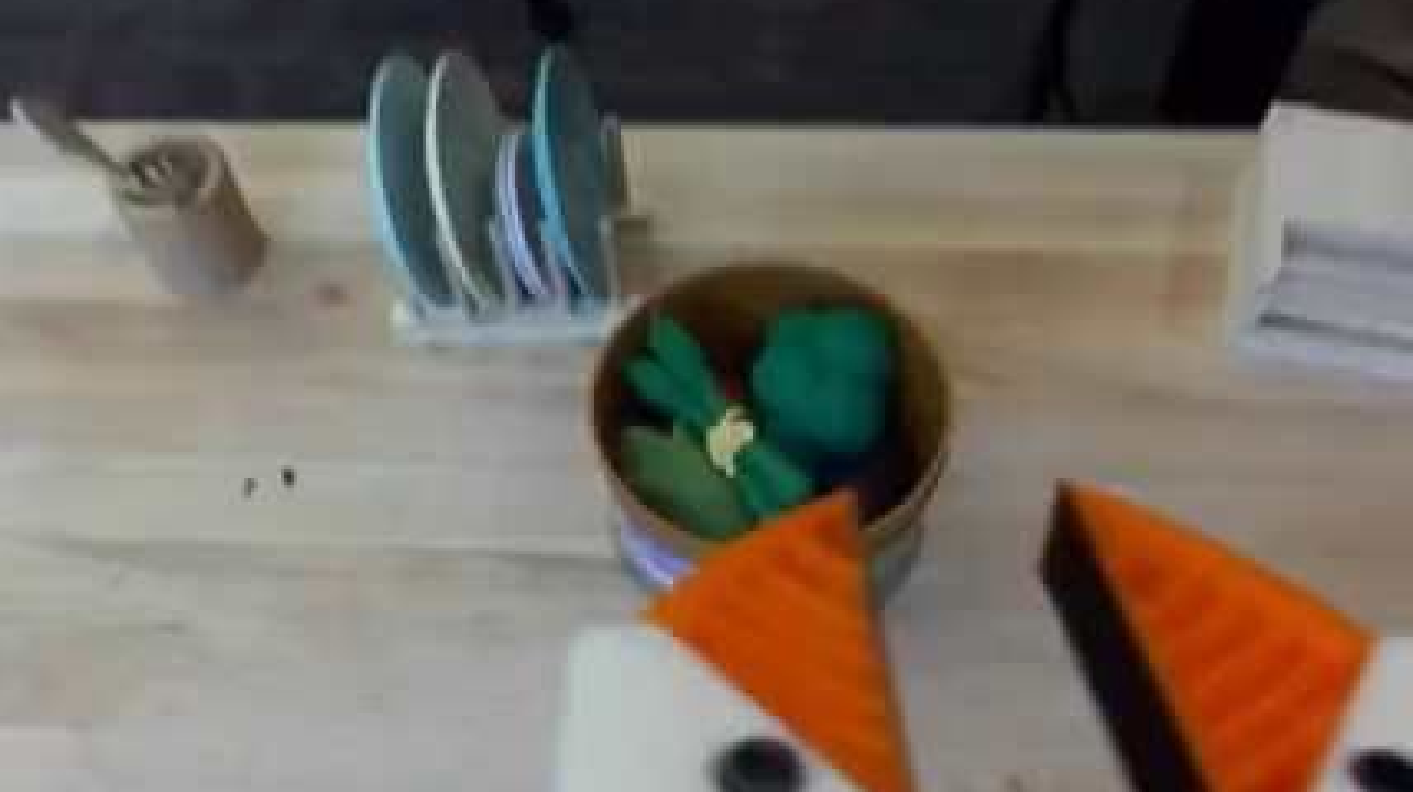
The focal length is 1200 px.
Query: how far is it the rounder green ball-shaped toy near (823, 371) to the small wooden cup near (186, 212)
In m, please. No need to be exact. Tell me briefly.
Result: Around 0.33 metres, point to point.
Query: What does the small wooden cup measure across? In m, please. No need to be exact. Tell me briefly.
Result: About 0.06 metres across.
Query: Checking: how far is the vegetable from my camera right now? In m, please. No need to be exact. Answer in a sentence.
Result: The camera is 0.49 metres from the vegetable.
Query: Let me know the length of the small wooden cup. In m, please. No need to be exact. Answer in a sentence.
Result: I'd say 0.08 metres.
